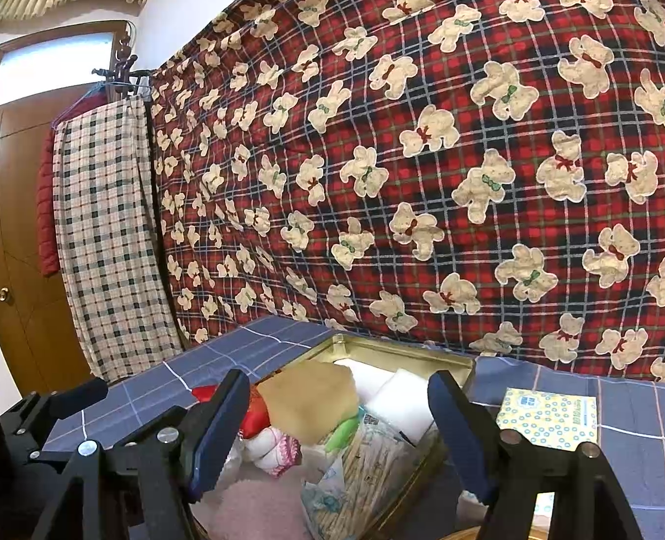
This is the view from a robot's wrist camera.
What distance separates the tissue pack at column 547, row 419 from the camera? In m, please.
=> 0.169
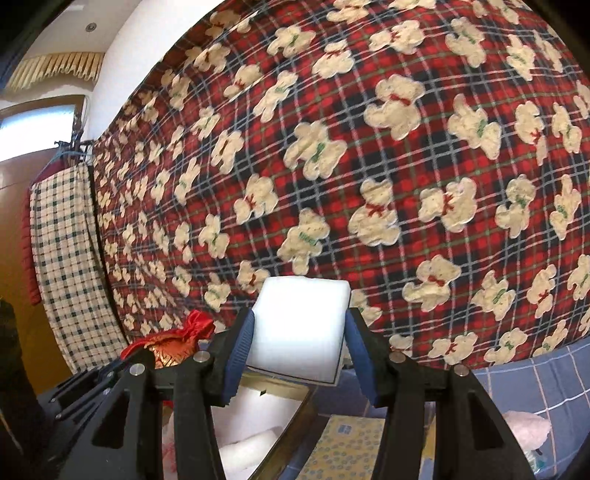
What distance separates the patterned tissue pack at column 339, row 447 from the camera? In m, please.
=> 0.154
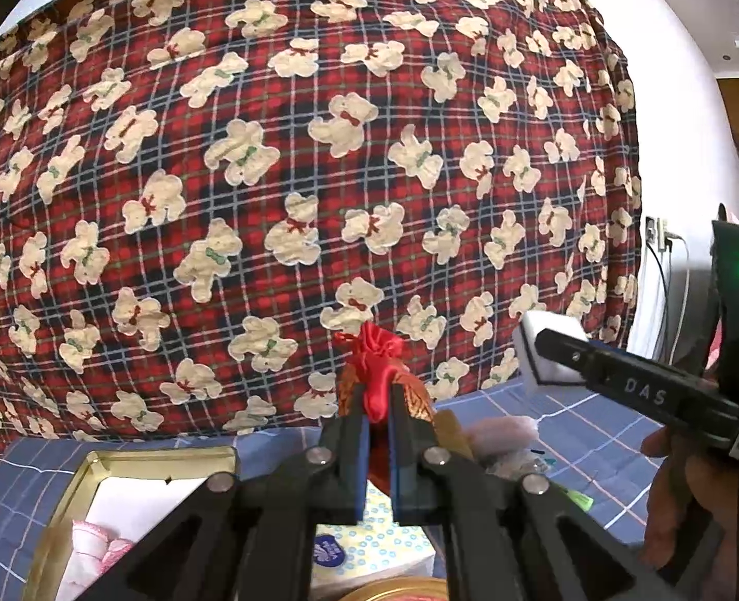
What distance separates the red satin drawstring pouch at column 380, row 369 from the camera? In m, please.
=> 0.157
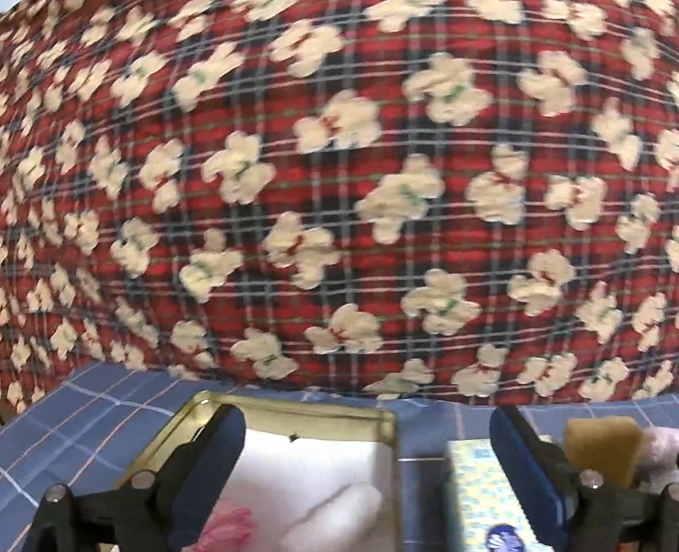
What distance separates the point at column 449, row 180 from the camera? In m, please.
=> 0.295
